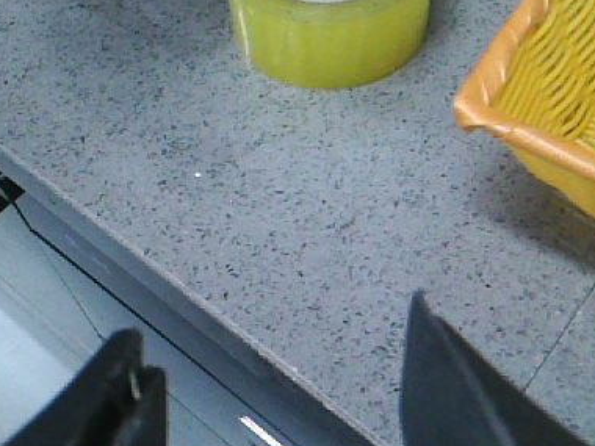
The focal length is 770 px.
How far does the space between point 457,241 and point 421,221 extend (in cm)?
1.9

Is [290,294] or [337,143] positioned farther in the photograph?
[337,143]

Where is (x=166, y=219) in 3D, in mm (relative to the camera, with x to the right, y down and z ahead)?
(-62, -1, 366)

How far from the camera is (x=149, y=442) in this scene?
0.104 m

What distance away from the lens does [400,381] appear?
0.321m

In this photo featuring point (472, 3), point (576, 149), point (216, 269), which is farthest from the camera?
point (472, 3)

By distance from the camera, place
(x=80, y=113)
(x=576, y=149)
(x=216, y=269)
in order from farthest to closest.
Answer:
(x=80, y=113) > (x=216, y=269) > (x=576, y=149)

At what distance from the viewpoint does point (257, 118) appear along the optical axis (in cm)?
39.7

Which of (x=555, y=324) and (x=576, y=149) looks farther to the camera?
(x=555, y=324)

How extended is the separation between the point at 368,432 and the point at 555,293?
0.101m

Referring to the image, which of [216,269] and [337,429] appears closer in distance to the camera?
[337,429]

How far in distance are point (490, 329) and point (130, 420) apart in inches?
10.11

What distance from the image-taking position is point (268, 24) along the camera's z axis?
1.238ft

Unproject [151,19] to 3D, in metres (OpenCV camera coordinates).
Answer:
(-0.085, -0.118, 0.439)

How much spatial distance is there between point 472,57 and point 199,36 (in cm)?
15.1

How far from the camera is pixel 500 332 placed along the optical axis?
0.330 meters

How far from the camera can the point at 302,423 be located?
0.354 m

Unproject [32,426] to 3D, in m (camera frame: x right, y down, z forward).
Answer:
(-0.029, 0.022, 0.086)

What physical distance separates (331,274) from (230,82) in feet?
0.420

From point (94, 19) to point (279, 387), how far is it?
0.242 meters

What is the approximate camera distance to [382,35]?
0.380 metres

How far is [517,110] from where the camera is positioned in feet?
1.039

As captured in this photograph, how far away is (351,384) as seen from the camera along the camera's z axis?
12.64 inches
